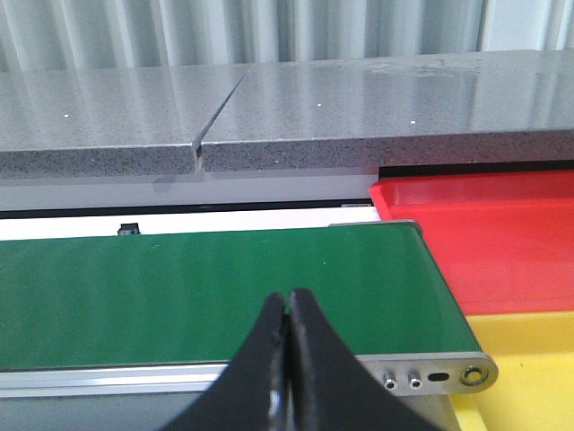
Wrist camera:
- Operator question: how far should I jog the arm left/right and up/down to center on the yellow tray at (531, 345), in metres?
- 0.180 metres to the right and 0.144 metres down in the gripper frame.
- Along the approach direction, how far must the gripper still advance to reach the yellow tray, in metres?
- The yellow tray: 0.179 metres.
